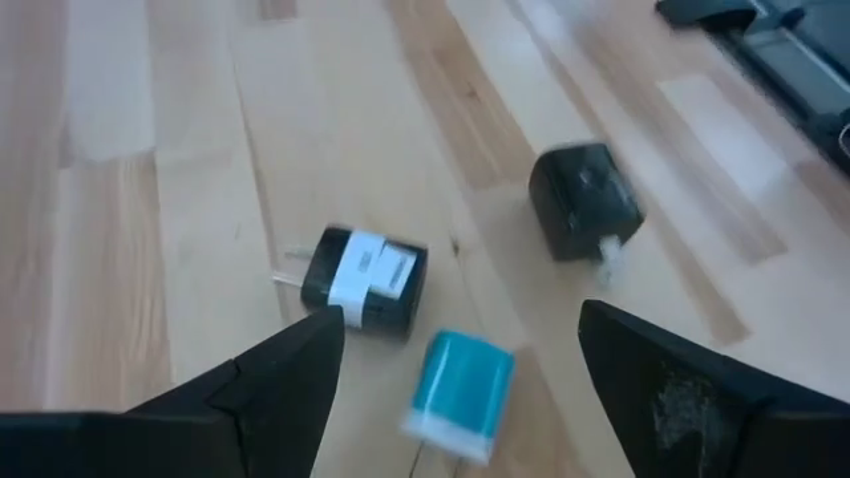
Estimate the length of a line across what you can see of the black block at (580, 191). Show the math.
Physical size ≈ 5.0 cm
Endpoints: (562, 146), (608, 262)
Size in the image = √((608 − 562)² + (262 − 146)²) = 125 px
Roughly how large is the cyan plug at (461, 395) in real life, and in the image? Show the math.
Physical size ≈ 3.5 cm
Endpoints: (444, 448), (480, 339)
Size in the image = √((480 − 444)² + (448 − 339)²) = 115 px
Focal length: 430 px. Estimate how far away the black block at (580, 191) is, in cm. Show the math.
Distance = focal length × physical size / size in the image = 430 × 5.0 / 125 = 17.2 cm
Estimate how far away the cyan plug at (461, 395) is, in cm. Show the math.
Distance = focal length × physical size / size in the image = 430 × 3.5 / 115 = 13.1 cm
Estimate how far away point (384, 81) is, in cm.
23.5
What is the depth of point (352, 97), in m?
0.229
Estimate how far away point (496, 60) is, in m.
0.246
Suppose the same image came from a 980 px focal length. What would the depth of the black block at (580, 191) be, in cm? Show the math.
Distance = focal length × physical size / size in the image = 980 × 5.0 / 125 = 39.2 cm
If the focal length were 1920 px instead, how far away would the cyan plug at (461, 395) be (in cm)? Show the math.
Distance = focal length × physical size / size in the image = 1920 × 3.5 / 115 = 58.4 cm
